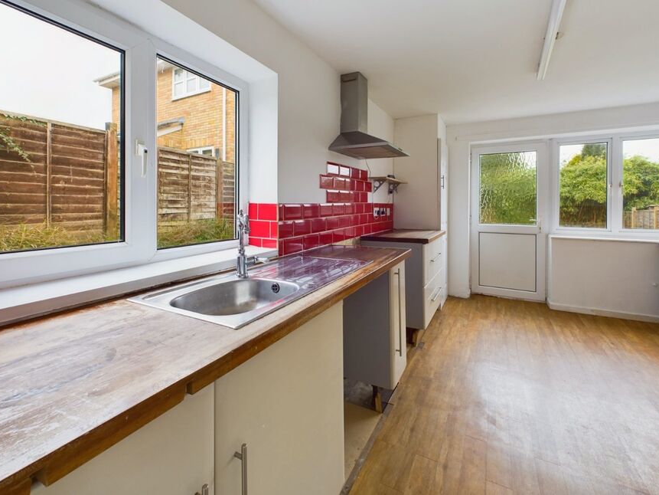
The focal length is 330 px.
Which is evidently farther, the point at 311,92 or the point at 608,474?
the point at 311,92

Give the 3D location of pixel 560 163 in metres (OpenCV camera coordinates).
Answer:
(2.91, -1.06, 4.07)

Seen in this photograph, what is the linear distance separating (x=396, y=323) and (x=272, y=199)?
3.60ft

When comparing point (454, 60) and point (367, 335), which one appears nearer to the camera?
point (367, 335)

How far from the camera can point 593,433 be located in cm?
178

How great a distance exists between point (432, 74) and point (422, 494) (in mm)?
2839

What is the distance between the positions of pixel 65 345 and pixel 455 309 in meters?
3.87

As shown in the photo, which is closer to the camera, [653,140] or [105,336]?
[105,336]

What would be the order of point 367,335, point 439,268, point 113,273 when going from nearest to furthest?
point 113,273 < point 367,335 < point 439,268

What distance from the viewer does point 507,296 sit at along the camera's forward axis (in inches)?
175

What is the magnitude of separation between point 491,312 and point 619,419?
6.64 ft

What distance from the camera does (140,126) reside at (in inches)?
57.7

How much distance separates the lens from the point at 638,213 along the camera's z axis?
372 cm

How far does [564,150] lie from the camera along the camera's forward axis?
404 centimetres

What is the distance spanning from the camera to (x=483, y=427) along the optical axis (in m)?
1.86

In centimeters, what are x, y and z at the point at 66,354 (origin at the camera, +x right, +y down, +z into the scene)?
(-58, 23, 75)

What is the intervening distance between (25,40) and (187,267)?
3.11ft

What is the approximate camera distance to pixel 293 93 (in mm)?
2124

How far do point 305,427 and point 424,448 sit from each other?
94 cm

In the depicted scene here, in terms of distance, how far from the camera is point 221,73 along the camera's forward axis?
1.89m

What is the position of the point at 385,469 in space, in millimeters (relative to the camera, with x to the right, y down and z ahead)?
(272, 1069, 1592)

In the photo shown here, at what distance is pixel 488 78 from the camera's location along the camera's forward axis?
2763mm

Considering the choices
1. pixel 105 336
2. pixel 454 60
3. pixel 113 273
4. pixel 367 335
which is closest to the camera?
pixel 105 336
